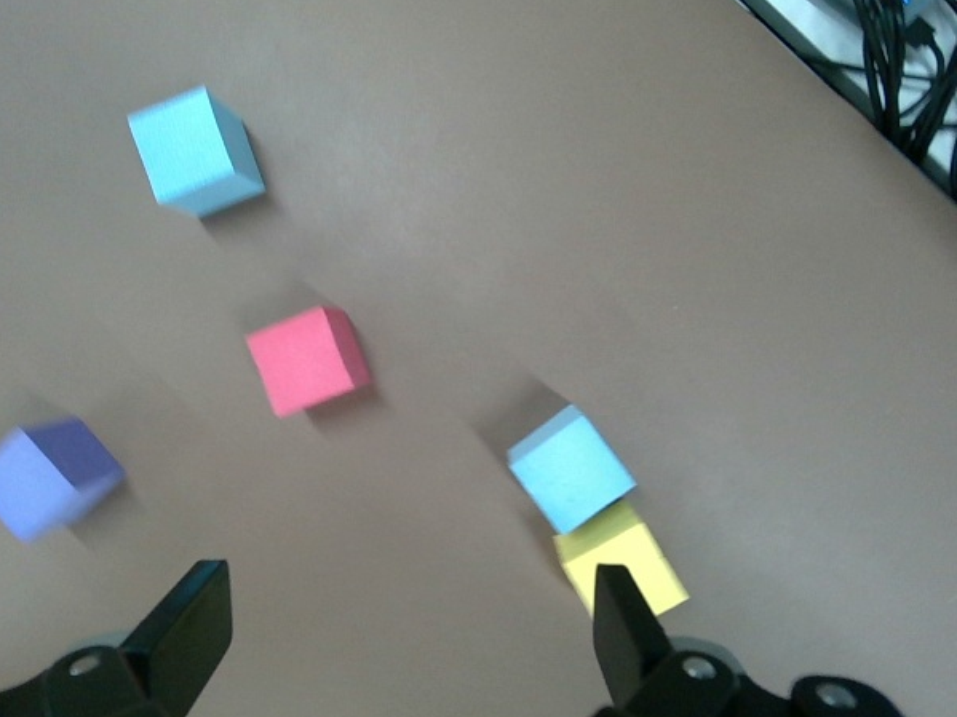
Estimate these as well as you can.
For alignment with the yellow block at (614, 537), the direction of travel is right.
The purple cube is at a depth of 44.3 cm.
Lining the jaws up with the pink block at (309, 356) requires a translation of 8.7 cm left and 4.5 cm up.
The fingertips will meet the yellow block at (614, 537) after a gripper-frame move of 11.9 cm right, 7.5 cm down and 24.4 cm forward.
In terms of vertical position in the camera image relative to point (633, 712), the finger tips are further up.
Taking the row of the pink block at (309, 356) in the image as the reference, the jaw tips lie below it.
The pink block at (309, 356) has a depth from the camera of 42.2 cm.
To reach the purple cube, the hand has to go left.
